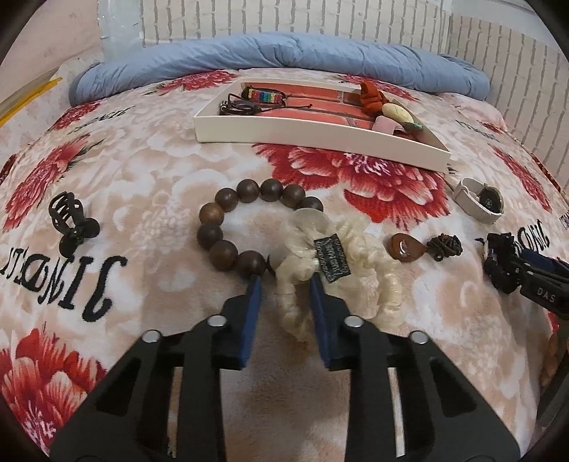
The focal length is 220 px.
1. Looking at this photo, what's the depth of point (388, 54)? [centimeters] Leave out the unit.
61.3
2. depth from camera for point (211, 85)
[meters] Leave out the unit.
0.465
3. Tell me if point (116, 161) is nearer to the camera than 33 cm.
Yes.
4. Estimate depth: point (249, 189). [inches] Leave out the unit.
6.8
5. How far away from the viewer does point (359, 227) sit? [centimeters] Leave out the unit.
12.8
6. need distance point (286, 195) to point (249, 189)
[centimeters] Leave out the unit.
3.0
